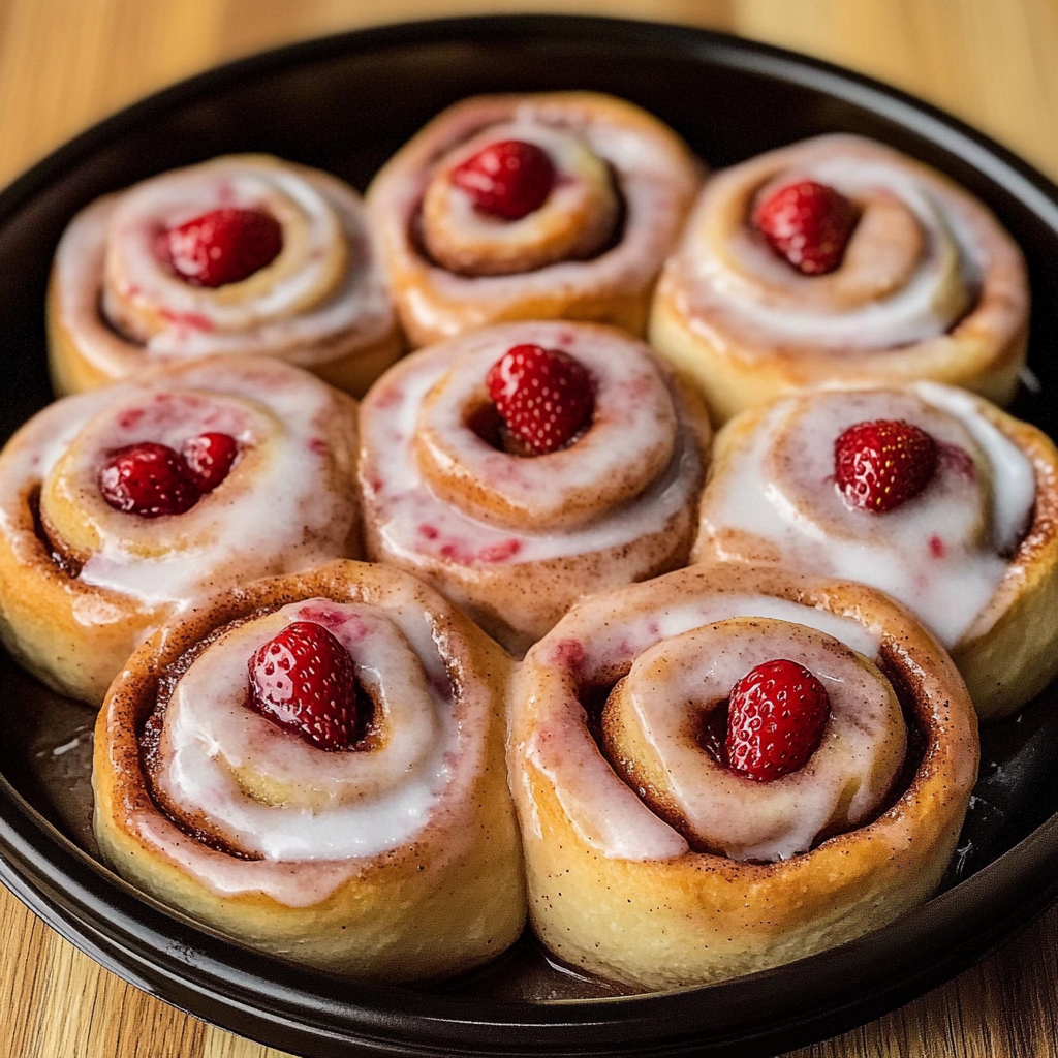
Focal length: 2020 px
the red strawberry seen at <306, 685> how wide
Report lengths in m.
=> 0.019 m.
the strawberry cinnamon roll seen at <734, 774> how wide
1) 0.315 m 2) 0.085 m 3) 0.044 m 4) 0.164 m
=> 2
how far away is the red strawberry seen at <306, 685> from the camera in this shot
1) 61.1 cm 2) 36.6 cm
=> 2
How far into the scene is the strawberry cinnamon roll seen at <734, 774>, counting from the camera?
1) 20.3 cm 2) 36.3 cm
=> 2
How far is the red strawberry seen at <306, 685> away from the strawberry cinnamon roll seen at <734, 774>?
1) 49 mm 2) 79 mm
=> 2
